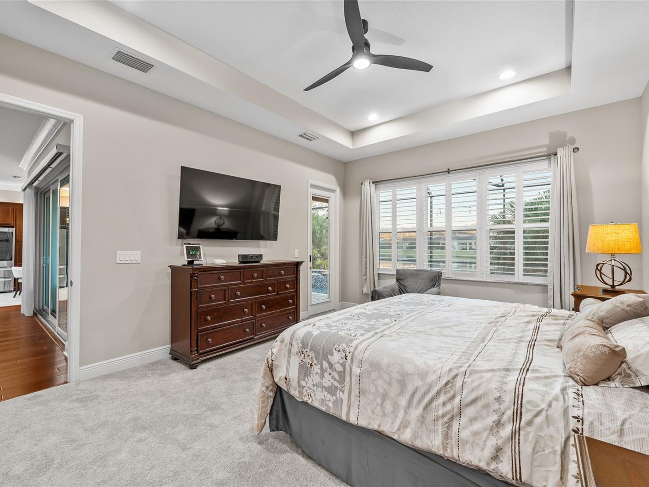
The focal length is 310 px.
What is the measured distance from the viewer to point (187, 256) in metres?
3.28

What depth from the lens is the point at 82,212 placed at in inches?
109

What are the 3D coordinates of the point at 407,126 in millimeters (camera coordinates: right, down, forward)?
(1189, -1679, 4503)

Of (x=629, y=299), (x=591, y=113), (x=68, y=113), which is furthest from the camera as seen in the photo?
(x=591, y=113)

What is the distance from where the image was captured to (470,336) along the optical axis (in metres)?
1.75

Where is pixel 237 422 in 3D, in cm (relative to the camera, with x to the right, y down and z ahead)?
(-59, 122, 213)

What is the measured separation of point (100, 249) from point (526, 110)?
4770 mm

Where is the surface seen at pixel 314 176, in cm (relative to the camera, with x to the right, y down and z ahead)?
(-16, -113, 526)

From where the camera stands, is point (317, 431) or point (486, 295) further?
point (486, 295)

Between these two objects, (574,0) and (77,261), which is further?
(77,261)

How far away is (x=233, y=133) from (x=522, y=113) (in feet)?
11.7

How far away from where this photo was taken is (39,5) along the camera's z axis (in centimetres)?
215

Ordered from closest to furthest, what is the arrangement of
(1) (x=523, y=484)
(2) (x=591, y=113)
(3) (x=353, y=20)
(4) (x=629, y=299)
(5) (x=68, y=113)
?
(1) (x=523, y=484) → (4) (x=629, y=299) → (3) (x=353, y=20) → (5) (x=68, y=113) → (2) (x=591, y=113)

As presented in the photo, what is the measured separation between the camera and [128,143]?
3067mm

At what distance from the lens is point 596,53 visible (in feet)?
8.74

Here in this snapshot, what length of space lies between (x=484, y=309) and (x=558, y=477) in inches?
61.3

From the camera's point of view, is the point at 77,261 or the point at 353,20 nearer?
the point at 353,20

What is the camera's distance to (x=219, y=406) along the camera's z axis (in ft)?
7.71

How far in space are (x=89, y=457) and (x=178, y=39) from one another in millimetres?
3305

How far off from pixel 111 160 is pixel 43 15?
1.10 metres

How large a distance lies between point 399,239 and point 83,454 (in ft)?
14.7

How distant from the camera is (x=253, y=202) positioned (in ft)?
13.6

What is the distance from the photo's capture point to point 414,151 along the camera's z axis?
502 centimetres
